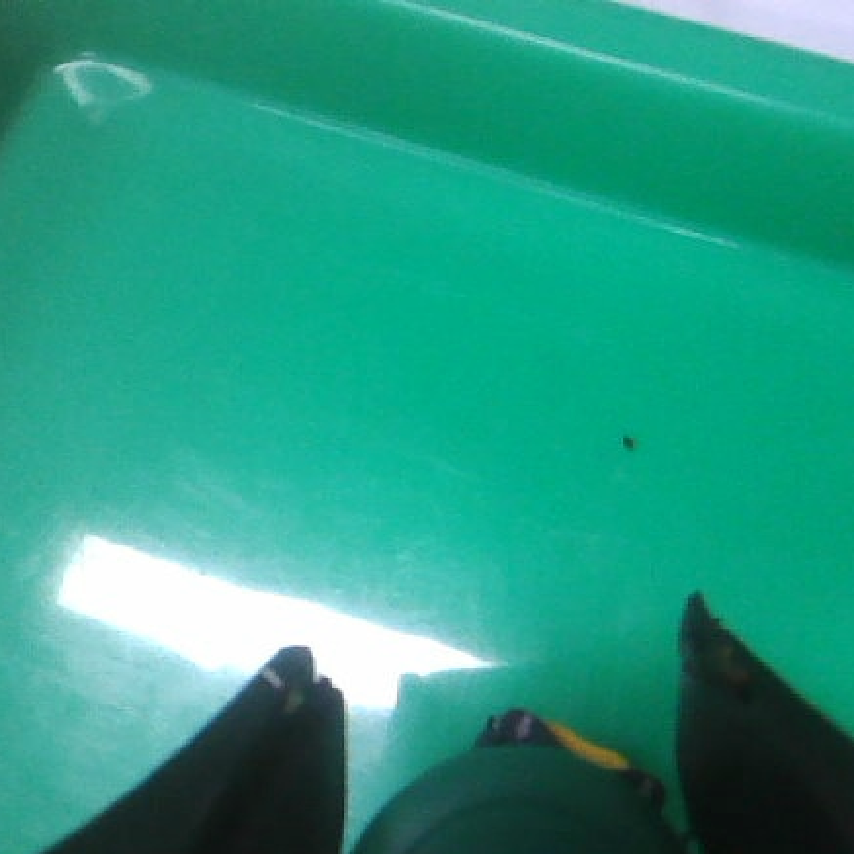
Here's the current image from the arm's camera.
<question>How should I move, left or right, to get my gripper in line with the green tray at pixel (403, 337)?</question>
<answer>I'm going with left.</answer>
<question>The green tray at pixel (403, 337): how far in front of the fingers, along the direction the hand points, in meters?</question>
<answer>Estimated 0.091 m.</answer>
